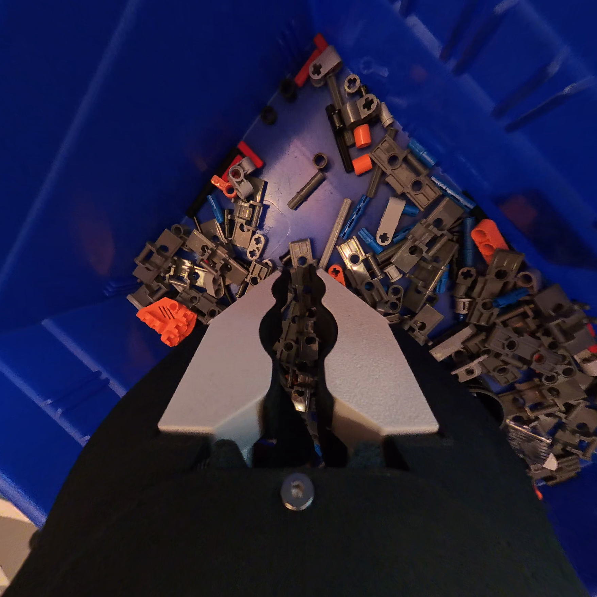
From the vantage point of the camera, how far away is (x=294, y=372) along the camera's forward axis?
0.526 feet

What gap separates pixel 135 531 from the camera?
0.145 ft

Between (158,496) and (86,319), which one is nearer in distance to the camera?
(158,496)

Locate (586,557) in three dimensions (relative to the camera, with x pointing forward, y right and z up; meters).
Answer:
(0.129, 0.136, -0.123)

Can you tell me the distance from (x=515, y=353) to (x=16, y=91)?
20.4cm

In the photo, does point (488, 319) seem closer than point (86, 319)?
Yes

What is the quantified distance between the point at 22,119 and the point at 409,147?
13.9 centimetres

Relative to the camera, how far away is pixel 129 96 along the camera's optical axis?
90 mm

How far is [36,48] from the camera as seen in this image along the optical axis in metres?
0.068

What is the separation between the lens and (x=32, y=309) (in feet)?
0.431

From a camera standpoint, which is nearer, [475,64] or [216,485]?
[216,485]

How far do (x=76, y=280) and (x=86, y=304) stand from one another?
0.026 metres

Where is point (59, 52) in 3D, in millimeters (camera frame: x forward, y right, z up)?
(71, -61, 63)

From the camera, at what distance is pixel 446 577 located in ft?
0.130

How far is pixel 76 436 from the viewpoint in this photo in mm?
122

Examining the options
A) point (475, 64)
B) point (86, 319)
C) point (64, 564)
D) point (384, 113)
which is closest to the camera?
point (64, 564)

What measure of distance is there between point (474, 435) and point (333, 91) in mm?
144

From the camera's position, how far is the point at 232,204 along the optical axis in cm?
15.6

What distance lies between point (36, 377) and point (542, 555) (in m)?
0.179

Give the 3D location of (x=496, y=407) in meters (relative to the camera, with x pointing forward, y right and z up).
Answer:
(0.140, 0.101, -0.056)

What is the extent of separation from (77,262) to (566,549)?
0.905 ft

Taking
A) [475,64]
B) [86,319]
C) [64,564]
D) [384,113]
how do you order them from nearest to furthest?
[64,564]
[475,64]
[384,113]
[86,319]

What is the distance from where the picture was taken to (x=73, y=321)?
0.151 meters
